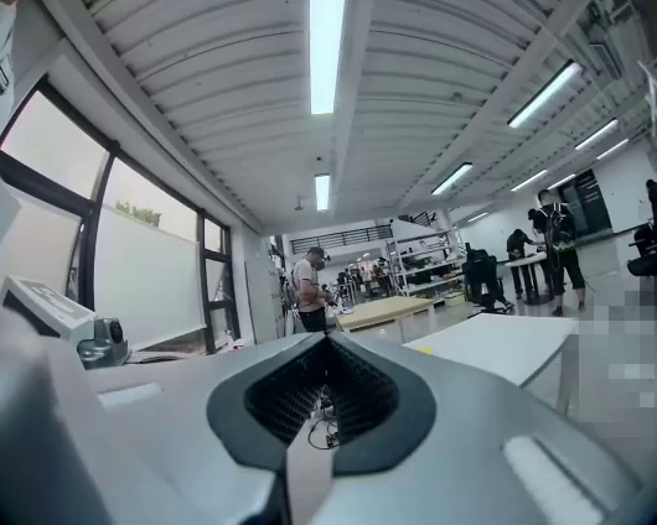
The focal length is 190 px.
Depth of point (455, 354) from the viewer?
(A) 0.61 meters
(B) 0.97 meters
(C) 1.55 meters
(A) 0.61 meters
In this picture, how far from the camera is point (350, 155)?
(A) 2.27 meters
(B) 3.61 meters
(A) 2.27 meters
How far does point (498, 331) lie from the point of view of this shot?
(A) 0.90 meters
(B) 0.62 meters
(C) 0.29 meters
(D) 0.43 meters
(B) 0.62 meters
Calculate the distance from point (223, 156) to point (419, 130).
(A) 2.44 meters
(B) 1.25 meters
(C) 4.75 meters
(A) 2.44 meters
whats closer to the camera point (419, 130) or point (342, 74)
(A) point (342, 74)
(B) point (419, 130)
(A) point (342, 74)
